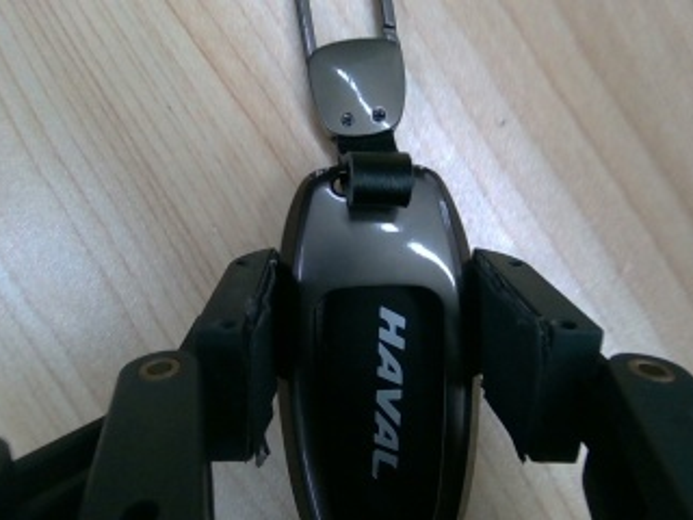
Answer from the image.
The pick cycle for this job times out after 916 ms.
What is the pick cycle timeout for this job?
The pick cycle timeout is 916 ms.
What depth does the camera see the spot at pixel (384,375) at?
0.083 m
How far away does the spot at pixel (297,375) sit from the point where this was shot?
0.084 m
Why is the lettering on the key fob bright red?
The lettering isn't red; it is a silvery white.
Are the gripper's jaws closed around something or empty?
The jaws are closed around a dark, glossy key fob.
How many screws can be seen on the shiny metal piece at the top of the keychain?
Two small screws are visible on that metal piece.
